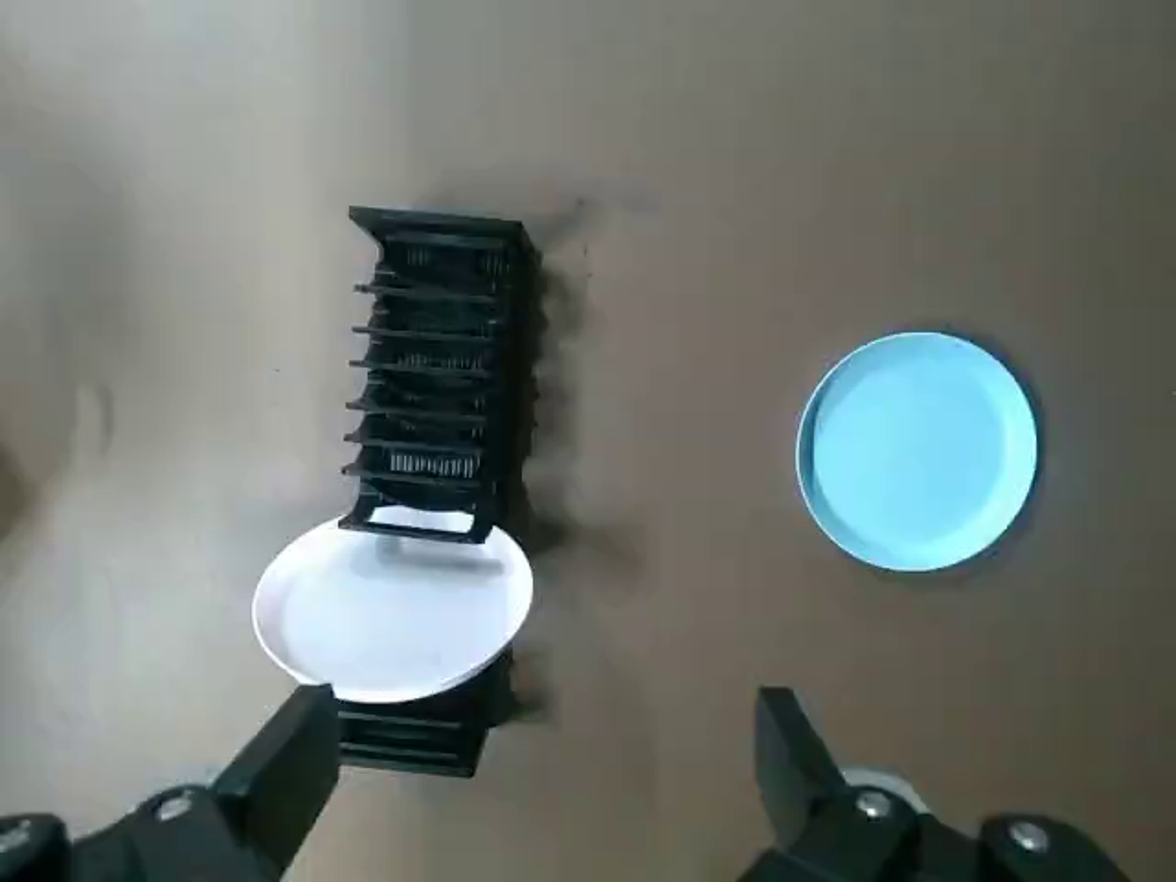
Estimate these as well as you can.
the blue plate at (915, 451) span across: 7.3in.
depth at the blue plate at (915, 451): 22.0in.
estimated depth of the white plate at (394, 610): 19.6in.
